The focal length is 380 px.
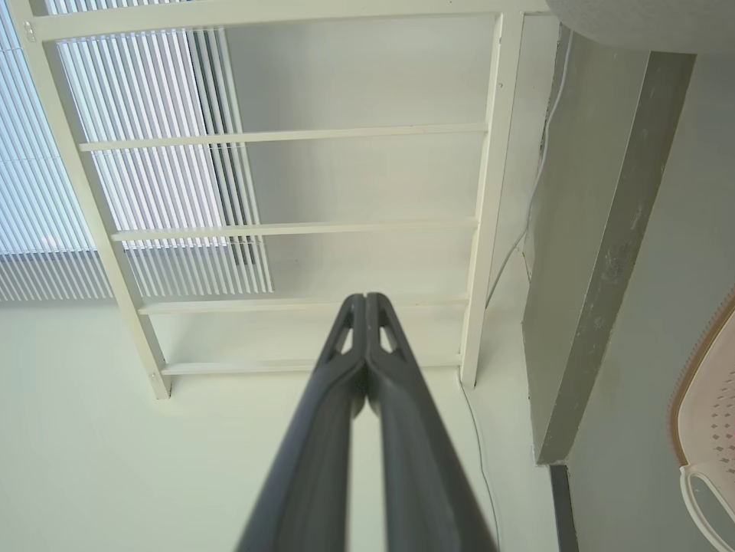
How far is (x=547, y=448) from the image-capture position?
3.038 feet

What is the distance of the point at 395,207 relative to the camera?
1023mm

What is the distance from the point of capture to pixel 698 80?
520 millimetres

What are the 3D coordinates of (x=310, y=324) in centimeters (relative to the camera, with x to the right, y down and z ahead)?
(-15.7, 13.5, 104.3)

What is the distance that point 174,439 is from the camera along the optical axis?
966 millimetres

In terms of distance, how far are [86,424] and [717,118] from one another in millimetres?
1466

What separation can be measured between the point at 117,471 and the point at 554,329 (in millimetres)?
1144

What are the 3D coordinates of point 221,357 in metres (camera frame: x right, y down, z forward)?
(-0.399, 0.224, 1.017)

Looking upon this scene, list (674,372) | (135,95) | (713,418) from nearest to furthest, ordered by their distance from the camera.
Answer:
(713,418) → (674,372) → (135,95)

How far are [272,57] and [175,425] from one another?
0.957m

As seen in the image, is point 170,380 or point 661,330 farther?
point 170,380

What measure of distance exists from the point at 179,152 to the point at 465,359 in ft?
2.728

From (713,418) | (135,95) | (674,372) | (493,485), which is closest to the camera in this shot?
(713,418)

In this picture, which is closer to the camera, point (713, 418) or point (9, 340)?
point (713, 418)

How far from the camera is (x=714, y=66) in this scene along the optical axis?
1.610ft

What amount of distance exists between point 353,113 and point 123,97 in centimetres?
50.2

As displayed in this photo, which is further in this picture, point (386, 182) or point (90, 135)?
point (386, 182)

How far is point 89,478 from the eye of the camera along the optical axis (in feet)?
3.062

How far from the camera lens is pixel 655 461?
645 millimetres

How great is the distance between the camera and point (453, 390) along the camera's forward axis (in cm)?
99.1

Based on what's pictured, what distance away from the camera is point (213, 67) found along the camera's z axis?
728mm

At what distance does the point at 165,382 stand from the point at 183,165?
585mm

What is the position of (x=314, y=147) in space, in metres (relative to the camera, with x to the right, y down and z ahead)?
(-0.132, -0.324, 0.936)
